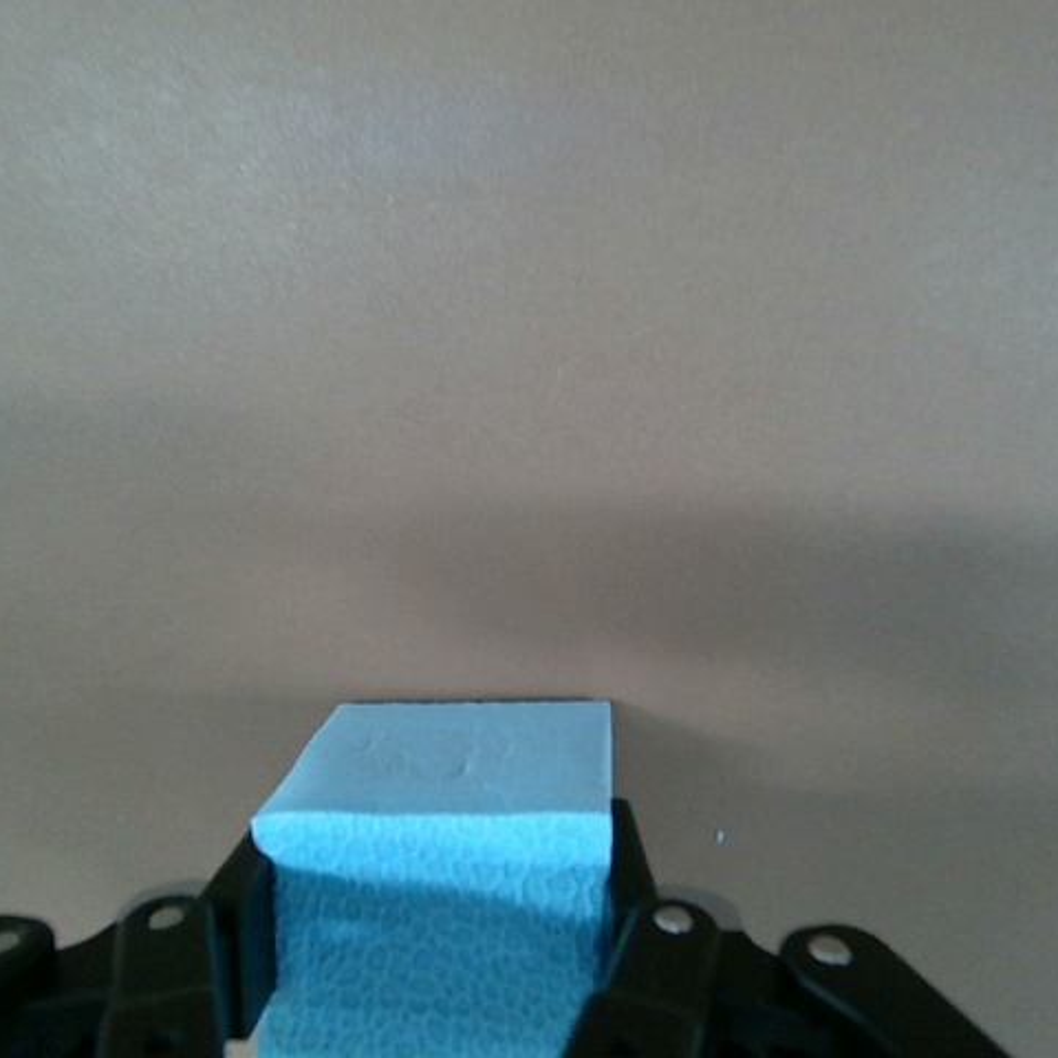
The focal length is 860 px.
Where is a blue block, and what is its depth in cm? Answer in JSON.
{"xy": [439, 836], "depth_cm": 12.7}
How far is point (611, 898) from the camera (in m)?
0.12
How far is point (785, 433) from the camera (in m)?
0.17
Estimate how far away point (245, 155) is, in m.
0.16
